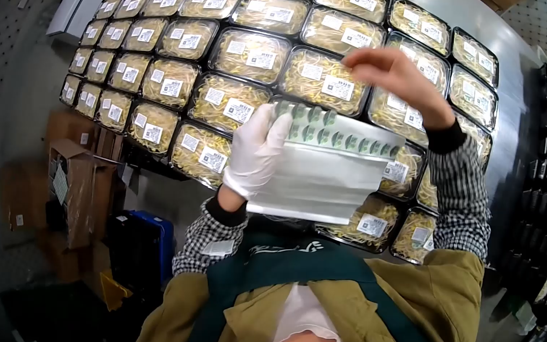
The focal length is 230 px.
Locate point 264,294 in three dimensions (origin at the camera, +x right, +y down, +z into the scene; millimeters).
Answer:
(-11, 145, 236)

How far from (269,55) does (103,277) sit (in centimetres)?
223.4

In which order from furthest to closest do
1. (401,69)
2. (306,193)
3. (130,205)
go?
(130,205), (306,193), (401,69)

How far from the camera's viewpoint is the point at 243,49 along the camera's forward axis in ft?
1.485

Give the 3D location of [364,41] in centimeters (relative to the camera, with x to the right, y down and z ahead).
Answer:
(19.4, -27.8, 39.4)

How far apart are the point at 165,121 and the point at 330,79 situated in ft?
1.323

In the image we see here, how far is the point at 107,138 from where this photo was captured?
5.198 ft

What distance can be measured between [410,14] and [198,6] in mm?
552

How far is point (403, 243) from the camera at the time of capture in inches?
16.59

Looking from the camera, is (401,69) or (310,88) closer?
(401,69)

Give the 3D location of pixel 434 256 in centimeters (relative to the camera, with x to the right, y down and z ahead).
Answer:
(22.7, 12.3, 24.1)

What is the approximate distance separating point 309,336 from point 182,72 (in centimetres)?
57.4

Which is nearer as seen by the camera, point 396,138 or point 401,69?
point 401,69

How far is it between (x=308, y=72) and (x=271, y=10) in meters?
0.188

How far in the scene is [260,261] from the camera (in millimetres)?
335

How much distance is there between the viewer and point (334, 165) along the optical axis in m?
0.315

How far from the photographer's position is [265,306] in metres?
0.210

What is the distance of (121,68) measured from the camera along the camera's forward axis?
51.2 centimetres

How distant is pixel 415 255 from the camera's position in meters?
0.420

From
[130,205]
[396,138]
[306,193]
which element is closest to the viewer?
[396,138]

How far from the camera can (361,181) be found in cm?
34.5

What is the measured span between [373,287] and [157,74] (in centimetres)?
64.3

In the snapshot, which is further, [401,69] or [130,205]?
[130,205]
